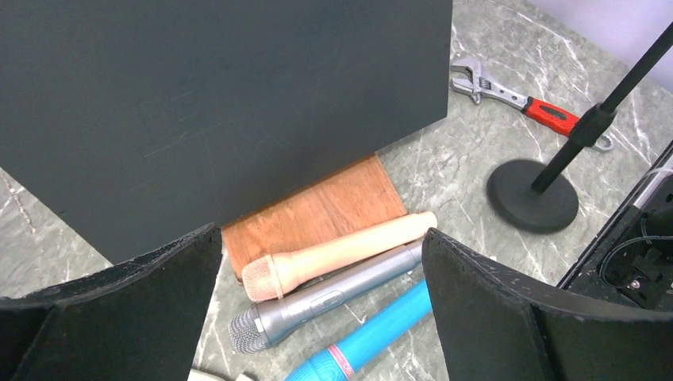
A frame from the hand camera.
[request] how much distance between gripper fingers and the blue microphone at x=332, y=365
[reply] 24.2 cm
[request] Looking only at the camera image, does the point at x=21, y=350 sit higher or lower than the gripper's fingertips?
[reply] lower
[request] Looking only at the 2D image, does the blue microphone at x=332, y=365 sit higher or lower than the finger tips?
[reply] lower
